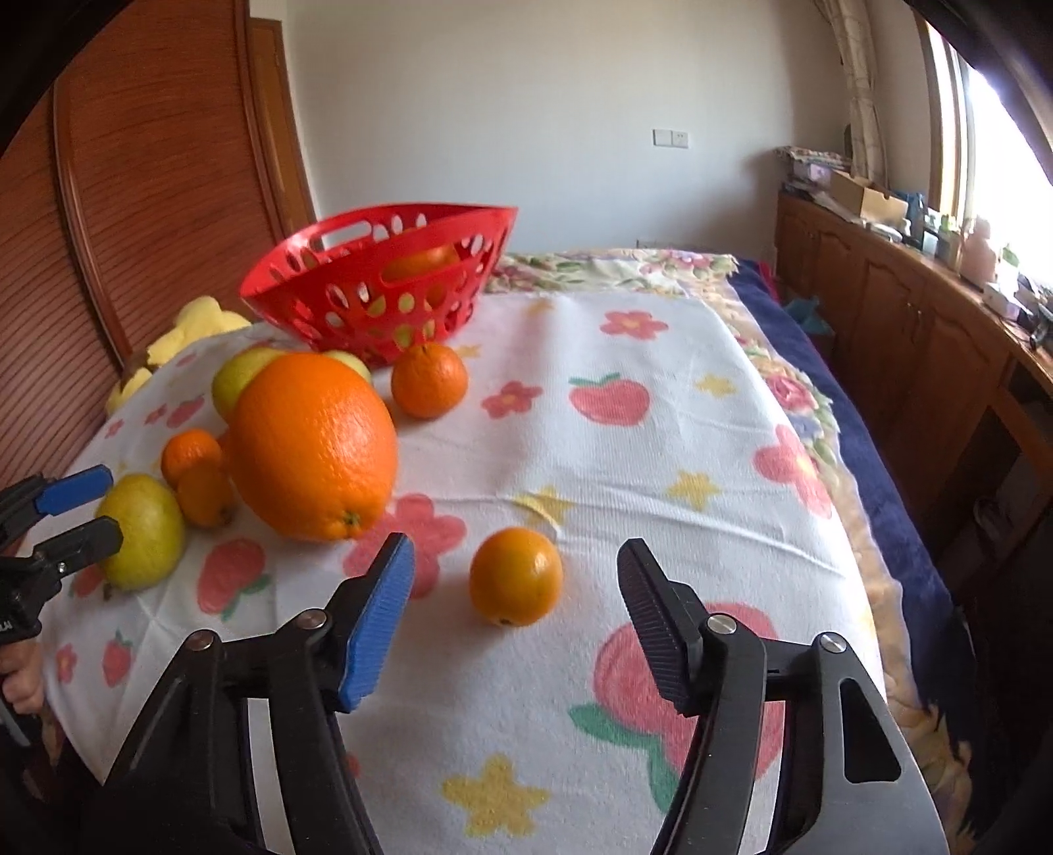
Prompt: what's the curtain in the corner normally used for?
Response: blocking light and giving privacy

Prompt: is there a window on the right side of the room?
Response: yes, there is

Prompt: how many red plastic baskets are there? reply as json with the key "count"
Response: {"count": 1}

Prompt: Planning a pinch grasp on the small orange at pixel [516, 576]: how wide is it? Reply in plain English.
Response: That'd be about 3.2 centimeters.

